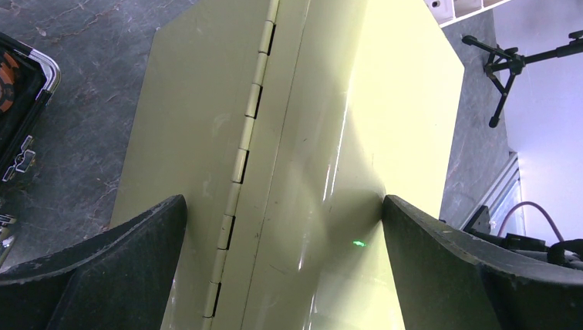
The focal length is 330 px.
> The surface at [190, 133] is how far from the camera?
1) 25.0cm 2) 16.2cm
2
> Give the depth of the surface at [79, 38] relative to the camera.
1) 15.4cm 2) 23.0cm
2
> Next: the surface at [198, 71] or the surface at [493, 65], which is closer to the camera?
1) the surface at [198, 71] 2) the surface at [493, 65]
1
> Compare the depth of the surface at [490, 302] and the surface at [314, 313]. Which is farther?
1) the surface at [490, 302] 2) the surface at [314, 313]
2
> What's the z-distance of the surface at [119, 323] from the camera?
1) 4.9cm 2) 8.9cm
2
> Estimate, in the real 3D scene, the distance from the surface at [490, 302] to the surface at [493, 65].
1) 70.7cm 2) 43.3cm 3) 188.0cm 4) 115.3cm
1
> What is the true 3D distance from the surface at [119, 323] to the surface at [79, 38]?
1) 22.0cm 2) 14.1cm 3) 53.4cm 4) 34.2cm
1
